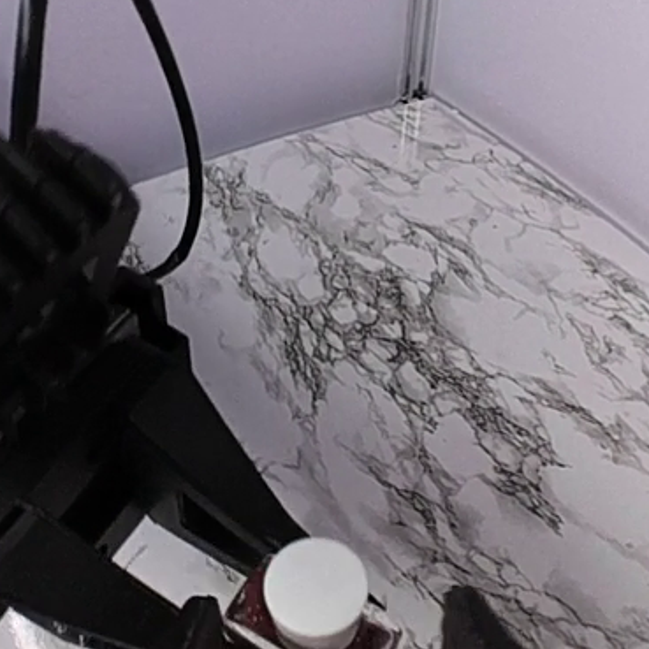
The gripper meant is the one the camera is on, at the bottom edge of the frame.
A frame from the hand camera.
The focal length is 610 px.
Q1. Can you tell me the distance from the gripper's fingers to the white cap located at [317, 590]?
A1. 0.015 m

